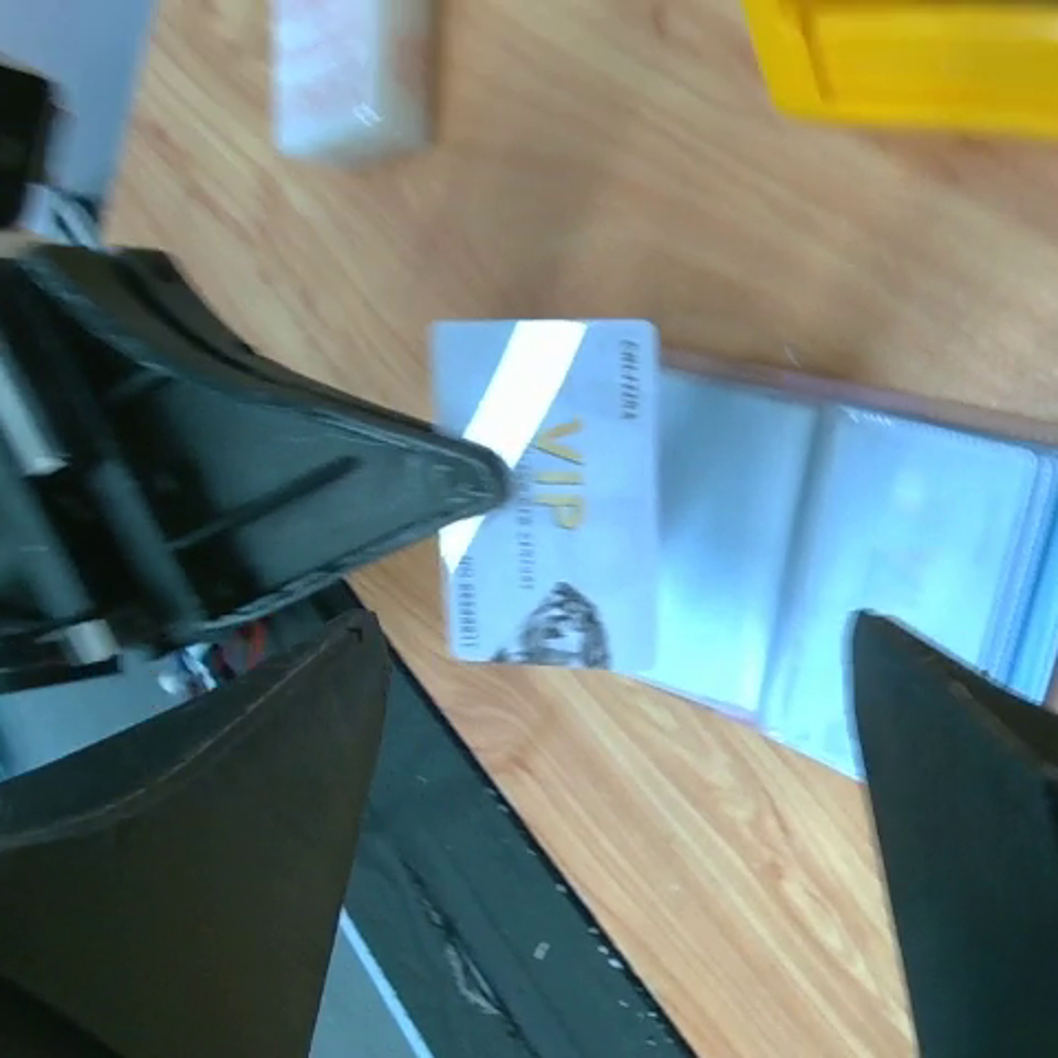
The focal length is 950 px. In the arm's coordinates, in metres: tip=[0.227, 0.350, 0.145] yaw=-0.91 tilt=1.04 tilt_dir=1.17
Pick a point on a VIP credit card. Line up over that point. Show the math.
VIP credit card: at (545, 384)
Going straight down, the gripper lands at: (899, 585)
Error right in the picture ≈ -0.057 m
Error up in the picture ≈ 0.049 m
Picture right, in the arm's axes = (cos(yaw), sin(yaw)) = (cos(-0.91), sin(-0.91)) = (0.614, -0.790)
Picture up, in the arm's axes = (-sin(yaw), cos(yaw)) = (0.790, 0.614)
Move = error right × picture right + error up × picture up = -0.057 × (0.614, -0.790) + 0.049 × (0.790, 0.614) = (0.004, 0.075) m
Goal = tip + move = (0.227, 0.350) + (0.004, 0.075) = (0.231, 0.425) m
Distance to move = √(0.004² + 0.075²) = 0.075 m
Lined up to begin with (within 0.02 m)? 0.075 ≥ 0.02, so no
